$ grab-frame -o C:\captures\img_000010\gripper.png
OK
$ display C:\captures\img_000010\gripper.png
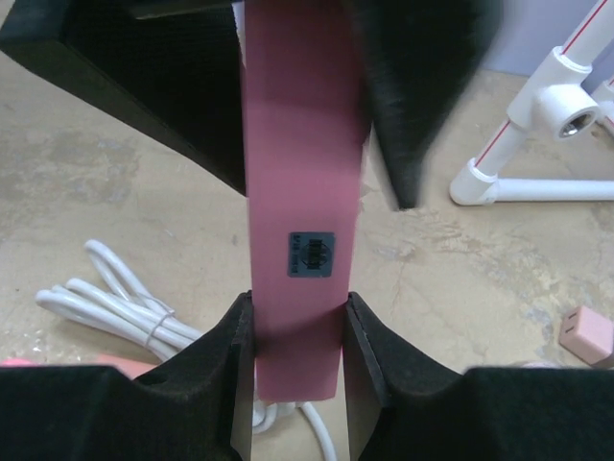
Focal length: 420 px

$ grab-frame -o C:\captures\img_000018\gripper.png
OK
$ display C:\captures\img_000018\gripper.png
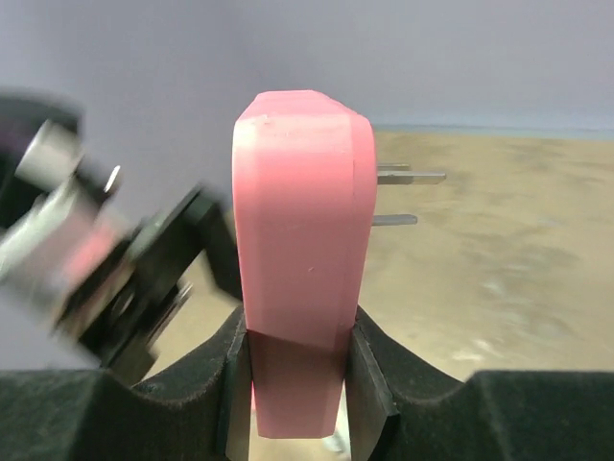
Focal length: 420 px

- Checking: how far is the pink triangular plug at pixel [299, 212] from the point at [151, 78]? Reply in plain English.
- The 3D distance between the pink triangular plug at pixel [299, 212] and the point at [151, 78] comes to 73.6 centimetres.
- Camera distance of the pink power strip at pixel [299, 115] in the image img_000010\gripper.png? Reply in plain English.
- The estimated depth of the pink power strip at pixel [299, 115] in the image img_000010\gripper.png from the camera is 8.9 centimetres.
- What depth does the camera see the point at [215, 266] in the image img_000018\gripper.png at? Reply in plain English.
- The point at [215, 266] in the image img_000018\gripper.png appears at a camera distance of 26.8 centimetres.
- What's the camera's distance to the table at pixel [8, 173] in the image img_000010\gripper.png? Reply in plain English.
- The table at pixel [8, 173] in the image img_000010\gripper.png sits 33.4 centimetres from the camera.
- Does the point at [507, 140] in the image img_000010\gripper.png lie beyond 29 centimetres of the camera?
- Yes
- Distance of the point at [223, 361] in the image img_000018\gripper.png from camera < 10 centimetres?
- Yes
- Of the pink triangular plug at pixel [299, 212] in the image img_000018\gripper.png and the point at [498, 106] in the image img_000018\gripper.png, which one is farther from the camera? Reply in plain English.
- Given the point at [498, 106] in the image img_000018\gripper.png and the pink triangular plug at pixel [299, 212] in the image img_000018\gripper.png, the farther one from the lens is the point at [498, 106] in the image img_000018\gripper.png.
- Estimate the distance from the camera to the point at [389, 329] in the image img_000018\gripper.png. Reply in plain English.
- In camera coordinates, the point at [389, 329] in the image img_000018\gripper.png has a depth of 50.0 centimetres.
